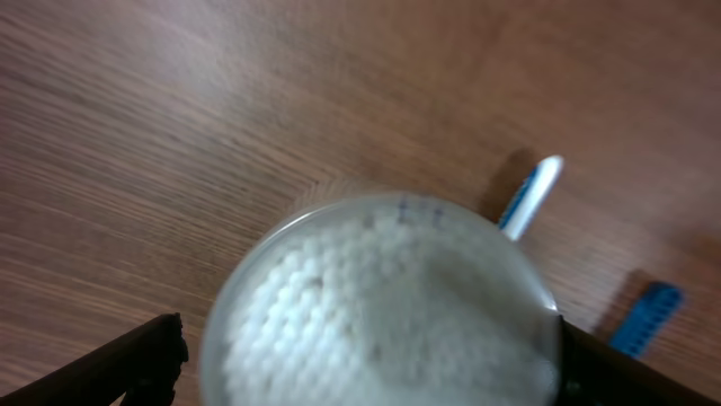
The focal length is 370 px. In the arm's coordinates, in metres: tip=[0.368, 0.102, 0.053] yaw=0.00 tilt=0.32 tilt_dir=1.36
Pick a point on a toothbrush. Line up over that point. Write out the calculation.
Toothbrush: pixel (530, 197)
Where the gripper would land: (358, 333)
Error right in the picture ~ 0.077 m
Error up in the picture ~ 0.029 m
Picture right, in the arm's axes = (cos(yaw), sin(yaw)) = (cos(0.00), sin(0.00)) = (1.000, 0.000)
Picture up, in the arm's axes = (-sin(yaw), cos(yaw)) = (0.000, 1.000)
Move = error right * picture right + error up * picture up = 0.077 * (1.000, 0.000) + 0.029 * (0.000, 1.000) = (0.077, 0.029) m
Goal = tip + move = (0.368, 0.102) + (0.077, 0.029) = (0.445, 0.131) m
Length of the move = sqrt(0.077**2 + 0.029**2) = 0.082 m
Lined up before moving (within 0.02 m)? 0.082 >= 0.02, so no
